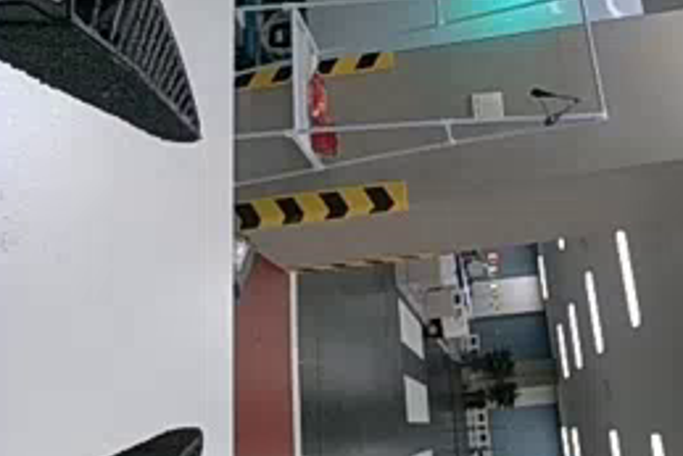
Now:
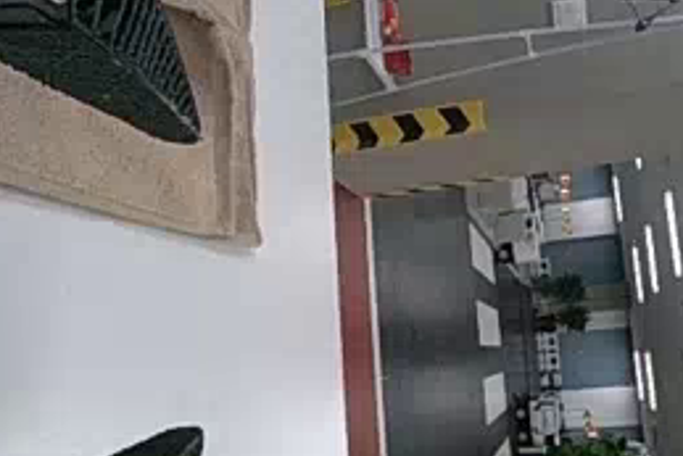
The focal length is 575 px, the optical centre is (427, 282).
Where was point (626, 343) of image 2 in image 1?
[554, 419]
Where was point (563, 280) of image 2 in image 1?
[492, 356]
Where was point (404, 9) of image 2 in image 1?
[332, 94]
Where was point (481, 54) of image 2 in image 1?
[405, 138]
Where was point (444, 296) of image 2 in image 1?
[370, 372]
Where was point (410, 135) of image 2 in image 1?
[335, 212]
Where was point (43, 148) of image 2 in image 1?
out of view
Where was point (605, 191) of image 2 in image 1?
[531, 269]
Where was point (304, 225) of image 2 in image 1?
[195, 299]
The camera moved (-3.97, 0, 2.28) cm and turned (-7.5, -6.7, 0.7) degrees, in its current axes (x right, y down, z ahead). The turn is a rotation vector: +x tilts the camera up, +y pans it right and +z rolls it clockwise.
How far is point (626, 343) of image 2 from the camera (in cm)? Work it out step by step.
In image 1: (554, 419)
Lens distortion: small
Corrected for the turn = (554, 419) rotated by (7.5, 6.7, -0.7) degrees = (624, 343)
Disparity in x = 624 − 626 = -2 px, too small to triangulate
Estimated depth ≈ 952.8 cm
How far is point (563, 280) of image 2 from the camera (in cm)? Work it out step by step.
In image 1: (492, 356)
Lens distortion: small
Corrected for the turn = (492, 356) rotated by (7.5, 6.7, -0.7) degrees = (561, 280)
Disparity in x = 561 − 563 = -2 px, too small to triangulate
Estimated depth ≈ 984.6 cm
